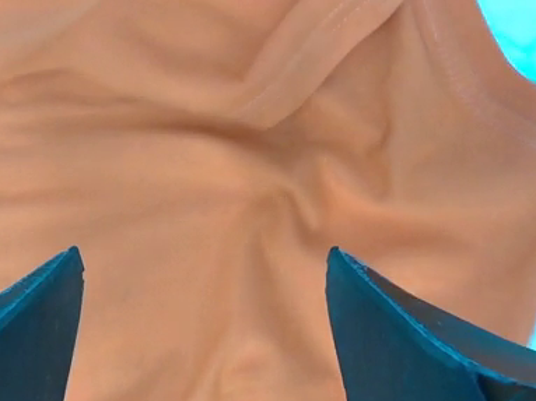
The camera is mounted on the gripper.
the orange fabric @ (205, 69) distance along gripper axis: 13.3 cm
